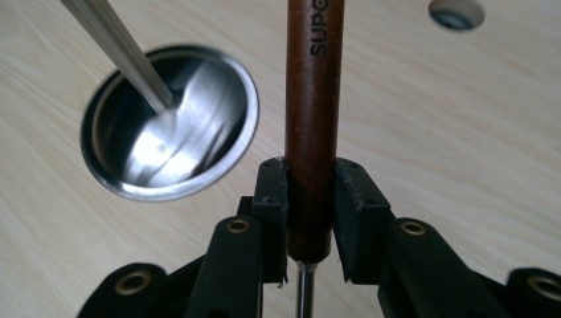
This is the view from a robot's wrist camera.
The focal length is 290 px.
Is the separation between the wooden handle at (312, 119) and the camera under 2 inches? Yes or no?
No
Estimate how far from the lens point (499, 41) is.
Around 9.6 inches.
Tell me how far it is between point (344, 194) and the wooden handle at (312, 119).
~0.9 inches
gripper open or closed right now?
It's closed on the dark brown handle.
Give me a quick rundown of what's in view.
A black gripper is holding a dark brown handle with a metal shaft, over a pale wood-grain surface. To the left is a shiny round metal bowl-shaped object with a long, light-coloured rod running up from it. There's also a round hole in the surface near the top right.
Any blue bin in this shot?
No, no blue bin in view.
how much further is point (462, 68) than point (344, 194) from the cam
Depth difference is 6.2 inches.
